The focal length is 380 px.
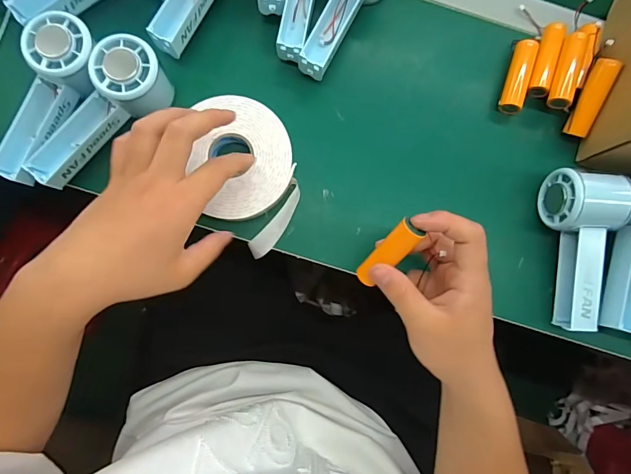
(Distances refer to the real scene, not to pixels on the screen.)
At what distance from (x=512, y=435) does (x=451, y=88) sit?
0.335m

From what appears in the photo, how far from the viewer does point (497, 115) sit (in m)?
0.395

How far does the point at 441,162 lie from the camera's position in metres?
0.396

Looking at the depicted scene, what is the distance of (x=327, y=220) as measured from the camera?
1.247 feet

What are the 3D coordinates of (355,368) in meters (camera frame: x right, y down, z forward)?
(0.069, 0.227, 0.656)

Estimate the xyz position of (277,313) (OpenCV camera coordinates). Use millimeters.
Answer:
(-67, 138, 680)

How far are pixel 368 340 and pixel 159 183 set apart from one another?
0.486 meters

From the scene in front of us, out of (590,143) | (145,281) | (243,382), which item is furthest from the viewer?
(243,382)

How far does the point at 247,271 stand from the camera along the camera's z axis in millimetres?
672

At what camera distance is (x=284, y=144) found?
14.37 inches

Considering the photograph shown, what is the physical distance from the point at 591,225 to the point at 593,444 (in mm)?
1292

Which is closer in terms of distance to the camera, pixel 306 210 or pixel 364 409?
pixel 306 210

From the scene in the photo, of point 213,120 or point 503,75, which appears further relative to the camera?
point 503,75

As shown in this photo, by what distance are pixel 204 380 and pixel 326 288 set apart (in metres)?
0.287

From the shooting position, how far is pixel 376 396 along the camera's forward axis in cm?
63.7

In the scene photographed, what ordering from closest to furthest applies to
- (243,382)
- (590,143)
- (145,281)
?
(145,281) < (590,143) < (243,382)

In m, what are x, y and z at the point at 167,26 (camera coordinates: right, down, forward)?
(-0.142, -0.202, 0.364)

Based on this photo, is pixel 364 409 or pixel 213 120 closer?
pixel 213 120

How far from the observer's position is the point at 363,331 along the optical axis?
2.173ft

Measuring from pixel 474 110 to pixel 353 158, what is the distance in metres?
0.137

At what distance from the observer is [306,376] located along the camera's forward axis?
1.452 ft

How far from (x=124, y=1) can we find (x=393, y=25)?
0.280 m

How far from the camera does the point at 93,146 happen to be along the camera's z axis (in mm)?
350
